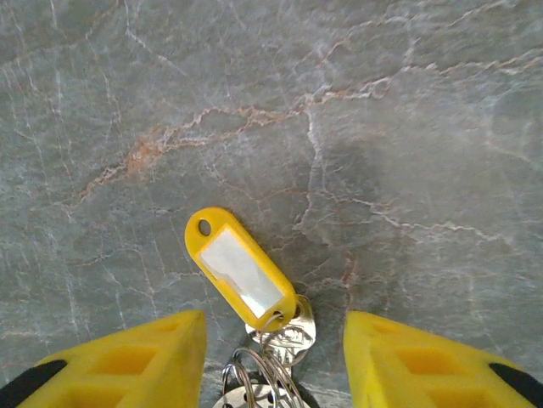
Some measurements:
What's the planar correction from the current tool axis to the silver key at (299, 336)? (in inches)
0.3in right, 0.8in down
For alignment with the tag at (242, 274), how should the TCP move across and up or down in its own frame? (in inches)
0.5in left, 0.0in up
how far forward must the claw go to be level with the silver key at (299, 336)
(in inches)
0.5in
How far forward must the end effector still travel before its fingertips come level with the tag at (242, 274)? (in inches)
0.9in
